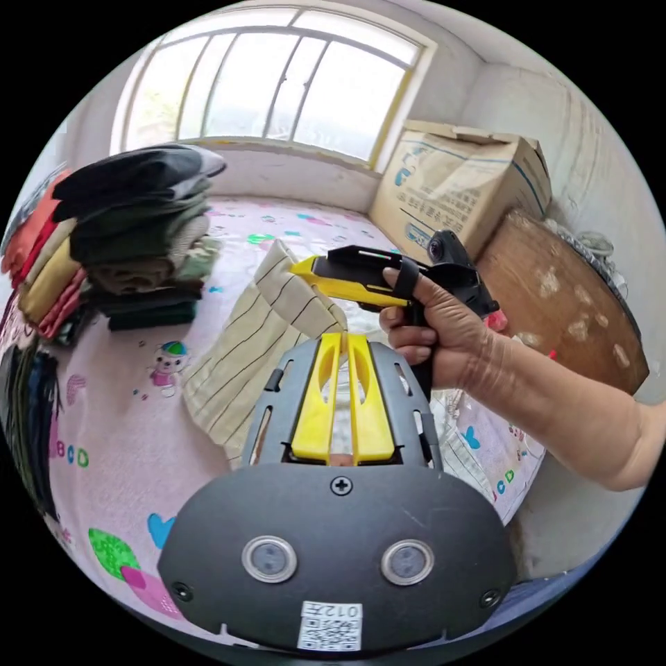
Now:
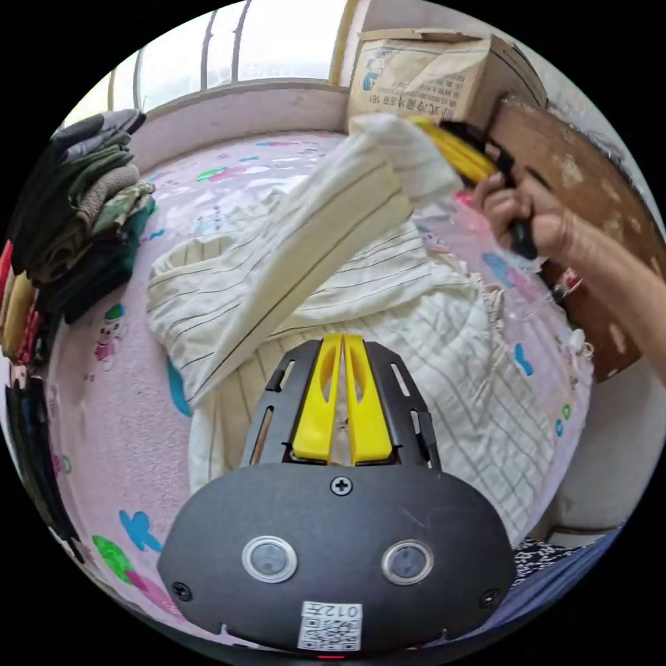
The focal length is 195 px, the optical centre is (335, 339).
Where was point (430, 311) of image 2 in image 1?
hidden
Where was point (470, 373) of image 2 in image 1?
hidden
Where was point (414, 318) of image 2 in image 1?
hidden
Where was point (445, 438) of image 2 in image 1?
hidden
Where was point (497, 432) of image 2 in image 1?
hidden
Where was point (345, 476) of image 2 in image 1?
on the gripper
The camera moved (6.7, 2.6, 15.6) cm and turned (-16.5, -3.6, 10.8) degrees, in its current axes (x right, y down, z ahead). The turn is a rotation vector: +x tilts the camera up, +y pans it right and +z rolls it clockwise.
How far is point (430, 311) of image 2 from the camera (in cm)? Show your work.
Match in image 1: hidden, so can't triangulate
Depth by eye: about 22.9 cm
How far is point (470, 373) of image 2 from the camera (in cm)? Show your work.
Match in image 1: hidden, so can't triangulate
Depth by eye: about 20.7 cm
